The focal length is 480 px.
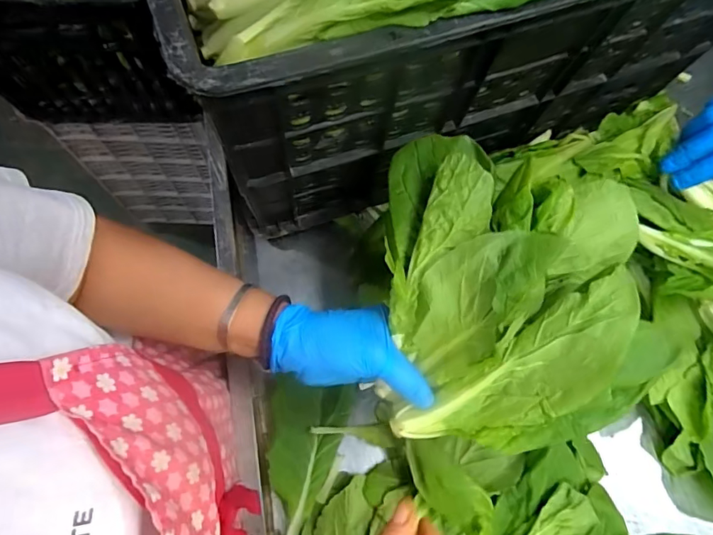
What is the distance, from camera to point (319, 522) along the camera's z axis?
0.424m

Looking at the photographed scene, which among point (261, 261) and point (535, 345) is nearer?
point (535, 345)

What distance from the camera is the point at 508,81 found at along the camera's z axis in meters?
0.385

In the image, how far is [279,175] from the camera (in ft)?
1.282

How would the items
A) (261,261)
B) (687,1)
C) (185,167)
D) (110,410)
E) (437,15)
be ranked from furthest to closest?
(185,167) > (261,261) > (687,1) > (437,15) > (110,410)

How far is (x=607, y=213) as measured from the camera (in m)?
0.339

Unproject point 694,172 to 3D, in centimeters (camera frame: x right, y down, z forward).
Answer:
(32.8, -9.2, 46.5)

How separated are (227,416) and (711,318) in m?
0.437

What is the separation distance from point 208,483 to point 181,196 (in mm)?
1055

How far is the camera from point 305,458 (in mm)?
440

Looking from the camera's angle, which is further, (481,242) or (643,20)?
(643,20)

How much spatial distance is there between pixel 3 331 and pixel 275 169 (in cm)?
21.9

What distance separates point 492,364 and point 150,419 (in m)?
0.214

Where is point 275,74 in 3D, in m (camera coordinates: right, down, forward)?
(-0.043, -0.102, 0.254)

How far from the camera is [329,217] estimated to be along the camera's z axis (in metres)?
0.520

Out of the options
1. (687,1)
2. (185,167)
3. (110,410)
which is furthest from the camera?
(185,167)

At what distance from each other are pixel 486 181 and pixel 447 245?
49 mm

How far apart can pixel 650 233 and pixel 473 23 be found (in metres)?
0.290

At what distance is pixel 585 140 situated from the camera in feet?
1.659

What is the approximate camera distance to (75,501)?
0.713 feet

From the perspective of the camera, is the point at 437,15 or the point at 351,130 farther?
the point at 351,130

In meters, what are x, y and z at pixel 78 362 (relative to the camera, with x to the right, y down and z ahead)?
(-0.137, 0.047, 0.237)

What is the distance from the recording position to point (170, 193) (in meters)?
1.200
